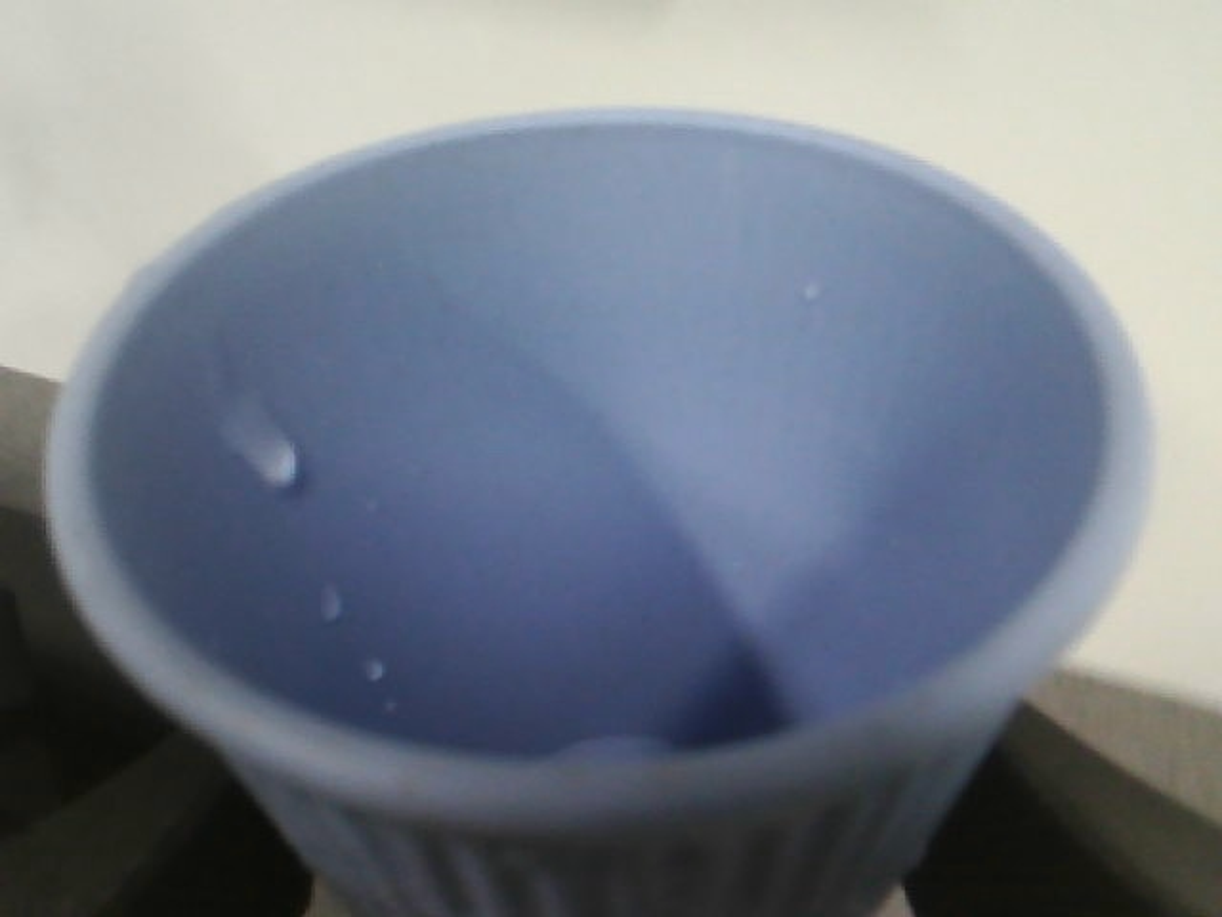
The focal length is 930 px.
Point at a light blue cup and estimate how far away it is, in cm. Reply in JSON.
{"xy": [604, 501], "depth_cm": 14.0}
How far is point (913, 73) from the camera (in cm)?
33.5
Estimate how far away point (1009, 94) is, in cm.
32.9
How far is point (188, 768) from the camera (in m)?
0.08
